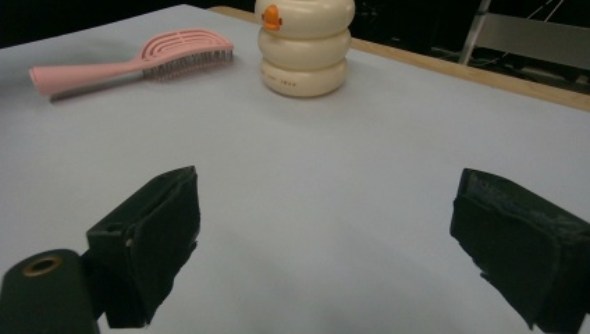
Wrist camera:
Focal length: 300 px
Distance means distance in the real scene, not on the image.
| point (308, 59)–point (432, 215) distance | 18.7 cm |
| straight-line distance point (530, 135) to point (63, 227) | 39.8 cm |
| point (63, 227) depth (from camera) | 20.7 cm |
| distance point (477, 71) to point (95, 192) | 49.9 cm |
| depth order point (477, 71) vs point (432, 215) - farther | Point (477, 71) |
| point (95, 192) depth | 23.2 cm |
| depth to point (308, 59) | 30.2 cm |
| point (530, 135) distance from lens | 28.5 cm |
